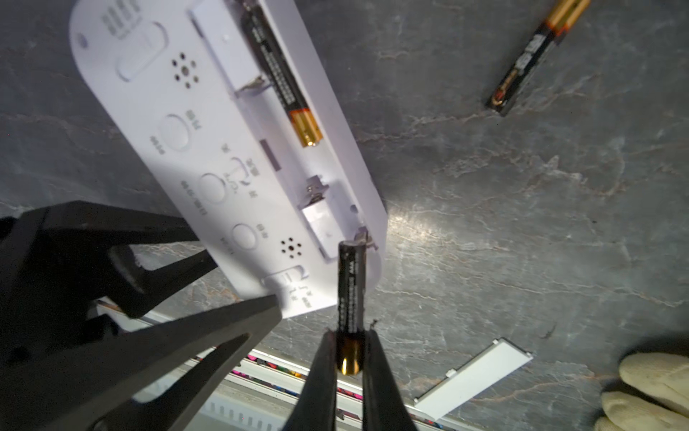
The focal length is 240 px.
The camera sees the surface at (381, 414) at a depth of 61 mm.
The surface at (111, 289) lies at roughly 112 mm from the camera.
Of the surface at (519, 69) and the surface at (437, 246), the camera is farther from the surface at (437, 246).
